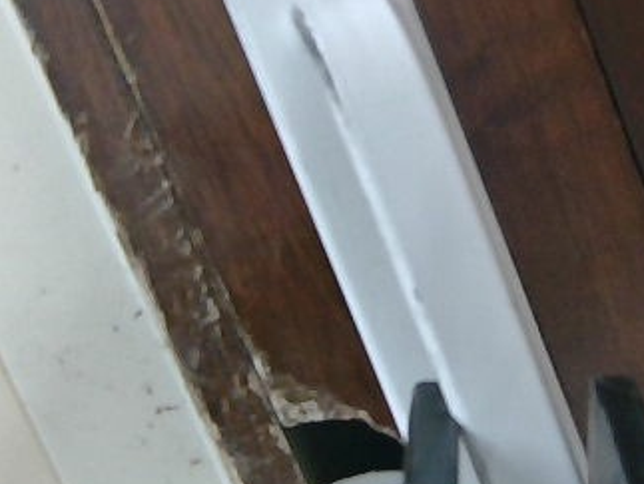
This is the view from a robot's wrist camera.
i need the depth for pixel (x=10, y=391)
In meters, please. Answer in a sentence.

Pixel (x=10, y=391) has a depth from the camera of 0.179 m.

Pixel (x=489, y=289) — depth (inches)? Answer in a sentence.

The estimated depth of pixel (x=489, y=289) from the camera is 5.5 in.

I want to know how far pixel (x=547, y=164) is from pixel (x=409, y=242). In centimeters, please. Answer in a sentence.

A string stretched from pixel (x=547, y=164) to pixel (x=409, y=242) would measure 4.7 cm.

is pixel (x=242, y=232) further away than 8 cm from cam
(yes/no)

yes

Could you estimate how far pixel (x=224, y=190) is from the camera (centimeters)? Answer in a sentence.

The distance between the lens and pixel (x=224, y=190) is 17.2 cm.

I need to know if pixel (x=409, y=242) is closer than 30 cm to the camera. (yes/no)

yes

